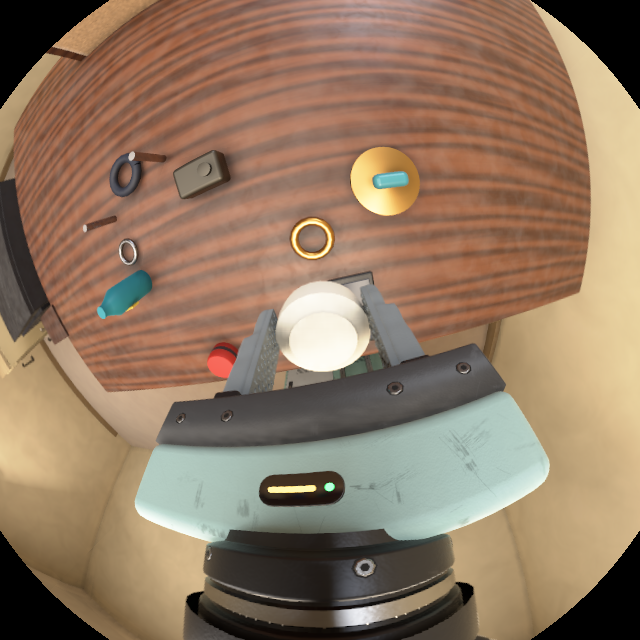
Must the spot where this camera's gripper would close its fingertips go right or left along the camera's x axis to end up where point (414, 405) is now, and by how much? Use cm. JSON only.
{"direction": "right", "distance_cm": 2.4}

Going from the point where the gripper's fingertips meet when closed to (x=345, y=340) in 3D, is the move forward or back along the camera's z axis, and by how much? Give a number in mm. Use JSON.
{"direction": "back", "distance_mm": 19}

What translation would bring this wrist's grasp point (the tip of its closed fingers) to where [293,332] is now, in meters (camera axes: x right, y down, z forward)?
(-0.015, 0.014, -0.022)

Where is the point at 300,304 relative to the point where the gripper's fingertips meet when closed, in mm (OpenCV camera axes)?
(-10, -2, -26)

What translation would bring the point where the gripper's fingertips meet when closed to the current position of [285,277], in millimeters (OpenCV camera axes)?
(-65, -74, 278)

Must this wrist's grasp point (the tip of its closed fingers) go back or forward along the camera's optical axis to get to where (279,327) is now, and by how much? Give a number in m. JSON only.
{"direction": "back", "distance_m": 0.018}

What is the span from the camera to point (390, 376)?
0.06 m

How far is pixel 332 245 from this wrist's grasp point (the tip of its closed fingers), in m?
0.27

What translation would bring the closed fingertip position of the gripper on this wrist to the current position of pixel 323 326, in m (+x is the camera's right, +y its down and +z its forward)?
(0.002, 0.010, -0.024)

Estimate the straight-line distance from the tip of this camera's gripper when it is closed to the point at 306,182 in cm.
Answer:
29.5

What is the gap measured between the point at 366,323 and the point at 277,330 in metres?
0.05

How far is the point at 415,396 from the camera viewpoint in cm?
5.3

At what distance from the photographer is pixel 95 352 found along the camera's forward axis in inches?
21.13

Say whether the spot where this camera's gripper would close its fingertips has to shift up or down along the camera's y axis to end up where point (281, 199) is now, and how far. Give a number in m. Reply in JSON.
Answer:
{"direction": "up", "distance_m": 0.200}

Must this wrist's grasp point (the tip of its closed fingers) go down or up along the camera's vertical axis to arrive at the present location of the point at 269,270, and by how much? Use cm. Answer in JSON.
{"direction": "up", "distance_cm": 8.7}

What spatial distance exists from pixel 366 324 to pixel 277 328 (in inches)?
2.07

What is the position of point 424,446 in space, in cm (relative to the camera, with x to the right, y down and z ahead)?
(2.2, 2.7, 4.1)

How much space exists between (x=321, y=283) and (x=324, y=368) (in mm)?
55

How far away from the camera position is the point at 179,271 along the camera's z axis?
415 millimetres

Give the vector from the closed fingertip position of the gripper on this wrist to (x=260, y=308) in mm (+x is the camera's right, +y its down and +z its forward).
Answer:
(-122, -17, 311)
